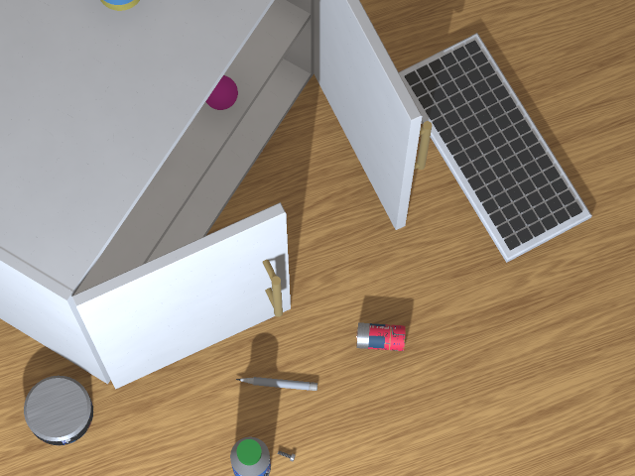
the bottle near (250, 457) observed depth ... 212 centimetres
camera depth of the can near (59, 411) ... 221 centimetres
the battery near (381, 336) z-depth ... 224 centimetres
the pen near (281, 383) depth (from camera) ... 225 centimetres
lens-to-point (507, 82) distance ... 237 centimetres
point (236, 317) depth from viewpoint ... 221 centimetres
